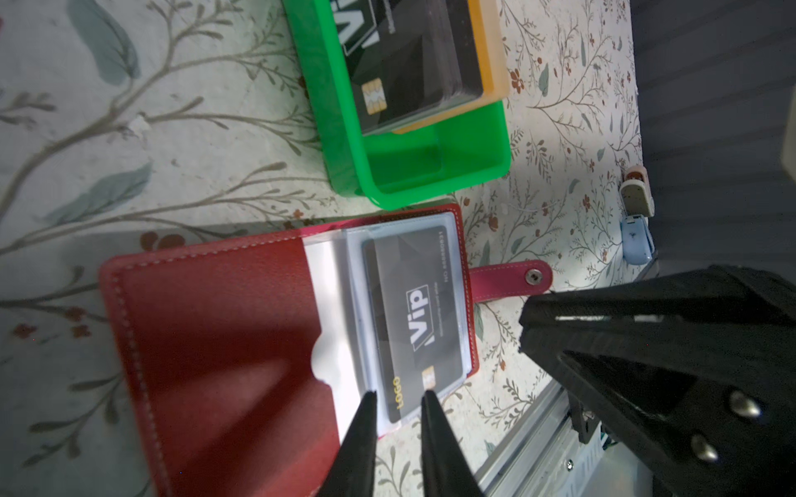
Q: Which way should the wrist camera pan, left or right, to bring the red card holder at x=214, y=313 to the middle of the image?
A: Left
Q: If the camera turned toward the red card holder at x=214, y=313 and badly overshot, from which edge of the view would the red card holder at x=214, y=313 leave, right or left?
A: Right
